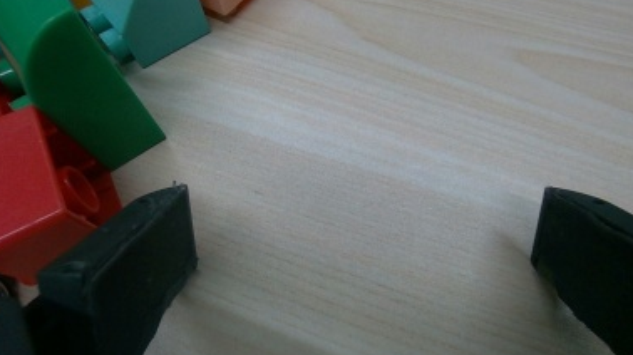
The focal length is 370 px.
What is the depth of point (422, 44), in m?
0.14
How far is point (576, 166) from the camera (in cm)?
11.1
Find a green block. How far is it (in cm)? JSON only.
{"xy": [76, 87], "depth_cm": 8.5}
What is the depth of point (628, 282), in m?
0.06
